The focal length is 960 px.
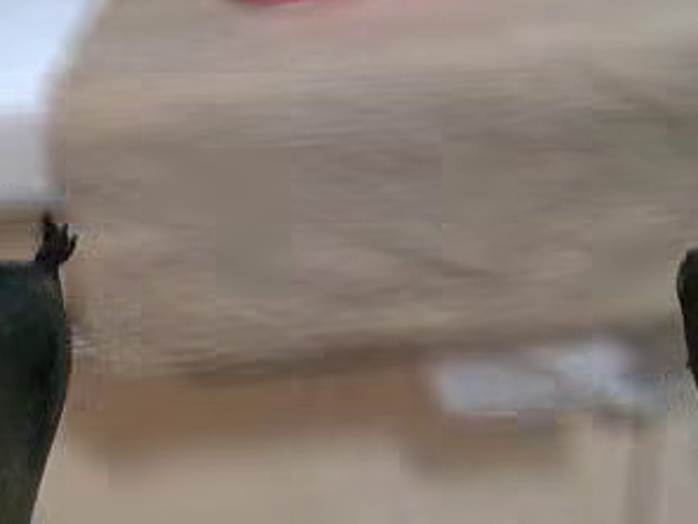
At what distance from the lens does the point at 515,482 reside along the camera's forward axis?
0.441 meters

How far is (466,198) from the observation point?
0.328 metres

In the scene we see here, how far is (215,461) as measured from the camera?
0.412 m

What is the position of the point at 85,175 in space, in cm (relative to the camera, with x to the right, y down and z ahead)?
(-8.7, -2.9, 31.1)

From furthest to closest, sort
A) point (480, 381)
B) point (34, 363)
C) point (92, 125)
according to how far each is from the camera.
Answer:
1. point (480, 381)
2. point (92, 125)
3. point (34, 363)

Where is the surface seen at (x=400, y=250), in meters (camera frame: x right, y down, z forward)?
(0.017, -0.004, 0.334)

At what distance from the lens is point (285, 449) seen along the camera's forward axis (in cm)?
41.4

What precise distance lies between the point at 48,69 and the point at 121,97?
44 mm

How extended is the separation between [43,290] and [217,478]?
13.25 inches

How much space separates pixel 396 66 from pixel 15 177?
0.436ft

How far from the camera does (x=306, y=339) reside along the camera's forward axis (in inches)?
13.62

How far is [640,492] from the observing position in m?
0.455

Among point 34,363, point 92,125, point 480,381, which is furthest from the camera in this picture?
point 480,381

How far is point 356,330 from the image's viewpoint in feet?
1.137

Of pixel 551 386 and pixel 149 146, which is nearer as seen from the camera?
pixel 149 146

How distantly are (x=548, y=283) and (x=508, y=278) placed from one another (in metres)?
0.015

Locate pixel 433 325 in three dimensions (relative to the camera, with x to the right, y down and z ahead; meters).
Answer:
(0.030, 0.022, 0.349)

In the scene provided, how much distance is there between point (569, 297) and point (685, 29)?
3.96 inches

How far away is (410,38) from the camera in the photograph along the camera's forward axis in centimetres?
32.9

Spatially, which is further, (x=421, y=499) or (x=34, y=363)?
(x=421, y=499)

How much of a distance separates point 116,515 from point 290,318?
14.6cm

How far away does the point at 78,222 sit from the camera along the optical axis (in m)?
0.318

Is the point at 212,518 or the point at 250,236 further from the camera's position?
the point at 212,518
